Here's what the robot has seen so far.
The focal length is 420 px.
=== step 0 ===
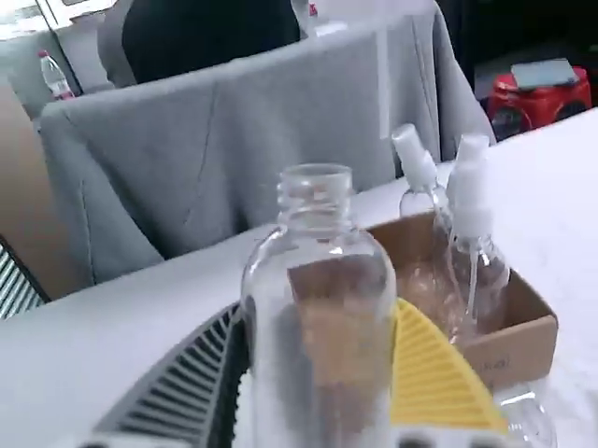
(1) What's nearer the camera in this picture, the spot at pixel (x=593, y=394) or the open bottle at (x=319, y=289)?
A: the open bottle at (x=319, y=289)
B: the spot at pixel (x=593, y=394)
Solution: A
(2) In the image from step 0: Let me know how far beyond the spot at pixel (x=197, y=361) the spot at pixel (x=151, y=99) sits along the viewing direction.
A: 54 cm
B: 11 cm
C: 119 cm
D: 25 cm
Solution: D
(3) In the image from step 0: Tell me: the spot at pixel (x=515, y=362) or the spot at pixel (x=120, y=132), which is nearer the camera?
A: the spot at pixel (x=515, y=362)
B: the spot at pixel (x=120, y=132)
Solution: A
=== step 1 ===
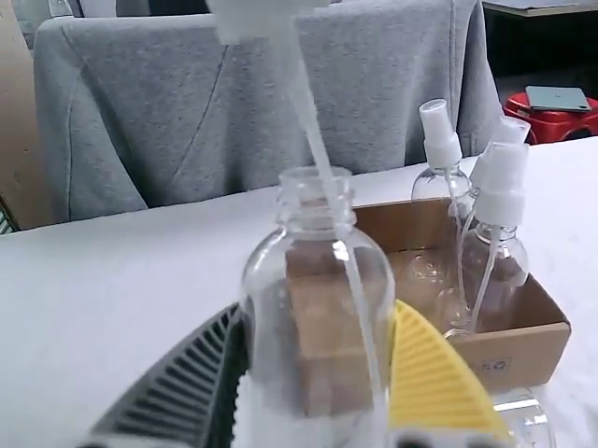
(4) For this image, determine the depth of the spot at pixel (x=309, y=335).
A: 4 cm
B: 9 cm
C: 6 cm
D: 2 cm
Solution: B
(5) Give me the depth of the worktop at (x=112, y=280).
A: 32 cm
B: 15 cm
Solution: A
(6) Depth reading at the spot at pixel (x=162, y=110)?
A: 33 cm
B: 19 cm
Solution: A
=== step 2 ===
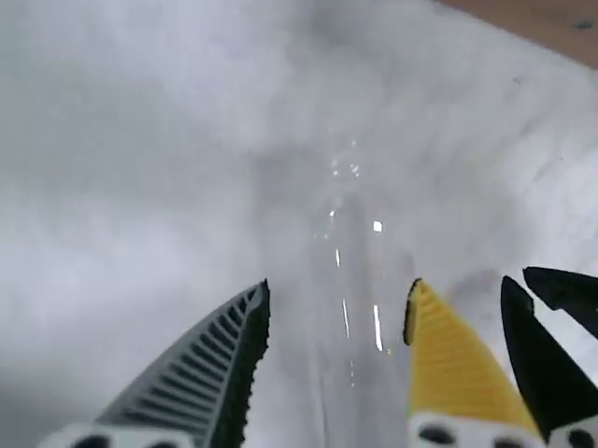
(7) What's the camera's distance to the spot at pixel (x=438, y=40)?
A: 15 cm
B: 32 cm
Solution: A
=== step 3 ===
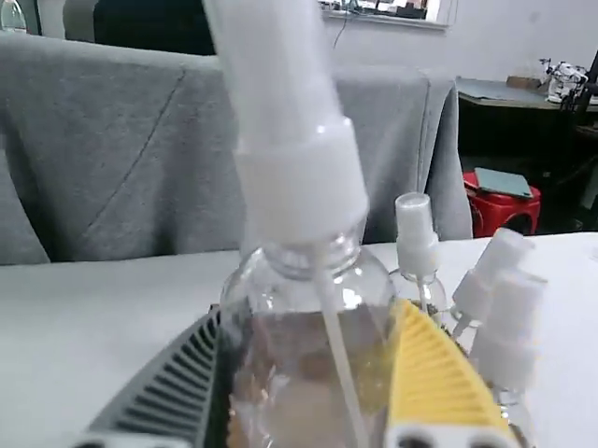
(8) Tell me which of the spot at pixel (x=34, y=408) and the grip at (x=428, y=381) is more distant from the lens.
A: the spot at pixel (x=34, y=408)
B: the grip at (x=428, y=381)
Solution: A
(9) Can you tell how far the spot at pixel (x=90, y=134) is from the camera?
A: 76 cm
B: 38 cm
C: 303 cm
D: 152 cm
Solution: B
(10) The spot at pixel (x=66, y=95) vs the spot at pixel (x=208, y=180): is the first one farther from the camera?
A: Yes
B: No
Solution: B
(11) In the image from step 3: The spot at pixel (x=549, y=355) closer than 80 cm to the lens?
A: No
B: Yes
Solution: B
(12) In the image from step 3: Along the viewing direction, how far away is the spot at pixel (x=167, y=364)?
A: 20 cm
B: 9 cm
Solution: B
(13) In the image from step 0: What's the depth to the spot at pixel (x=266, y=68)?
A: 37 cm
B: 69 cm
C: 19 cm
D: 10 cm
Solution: A
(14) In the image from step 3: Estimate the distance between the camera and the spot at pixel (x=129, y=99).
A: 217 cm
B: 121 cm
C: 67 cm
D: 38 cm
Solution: D
